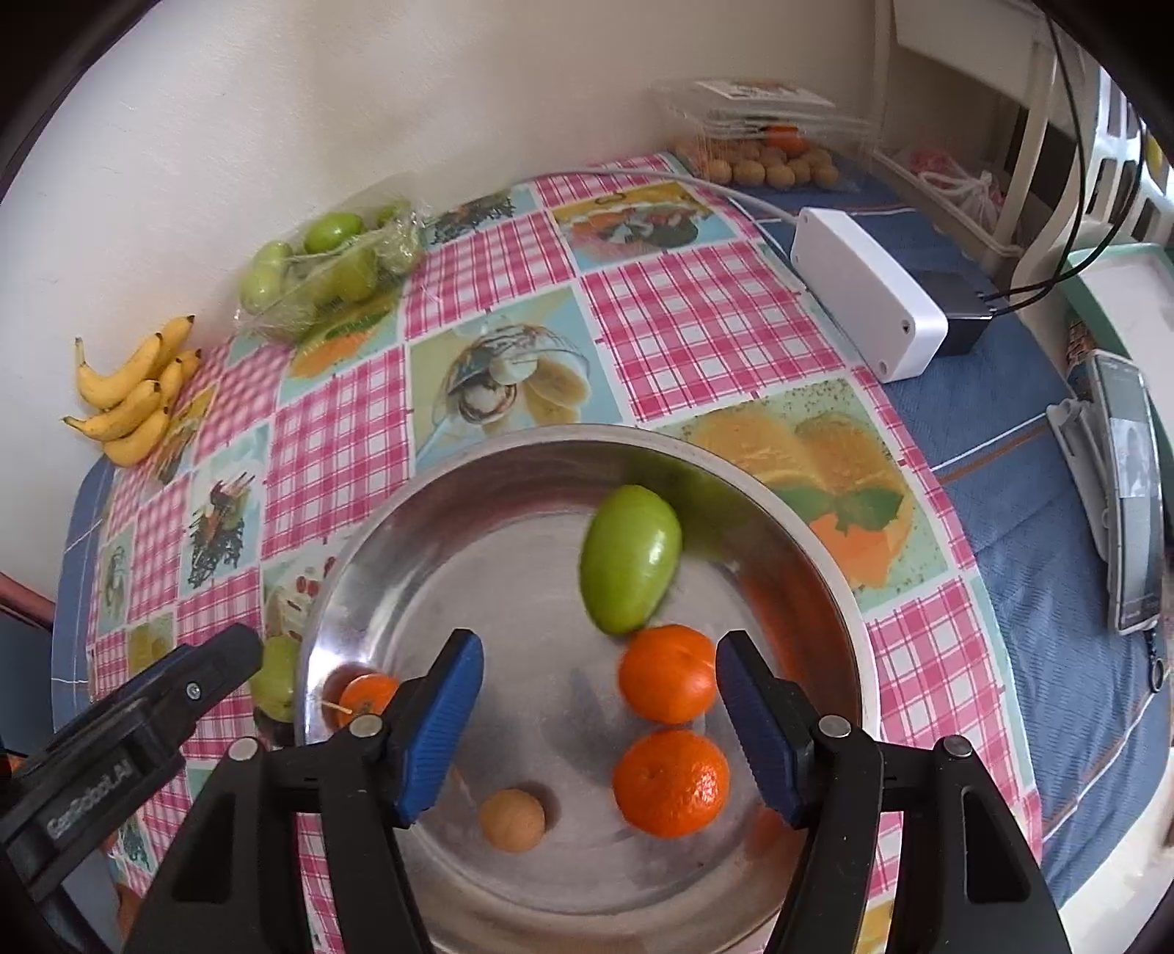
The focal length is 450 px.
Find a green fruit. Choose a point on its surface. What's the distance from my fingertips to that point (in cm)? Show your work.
Where the fingertips would meet: pixel (598, 641), depth ≈ 12.9 cm
Green fruit: pixel (629, 558), depth ≈ 15.9 cm
Forward = object depth − fingertip depth = 15.9 − 12.9 = 3.0 cm
Right of the fingertips ≈ 1.1 cm
Down from the fingertips ≈ -2.2 cm
Distance = √(forward² + right² + down²) = √(3.0² + 1.1² + (-2.2)²) = 3.9 cm
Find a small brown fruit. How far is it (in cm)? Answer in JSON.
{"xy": [512, 820], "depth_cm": 14.0}
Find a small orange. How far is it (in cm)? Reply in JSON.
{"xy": [367, 694], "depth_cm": 16.1}
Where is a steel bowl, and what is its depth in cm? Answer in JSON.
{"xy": [734, 470], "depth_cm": 16.6}
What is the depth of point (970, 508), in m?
0.170
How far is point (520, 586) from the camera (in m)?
0.197
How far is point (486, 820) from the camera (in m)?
0.142
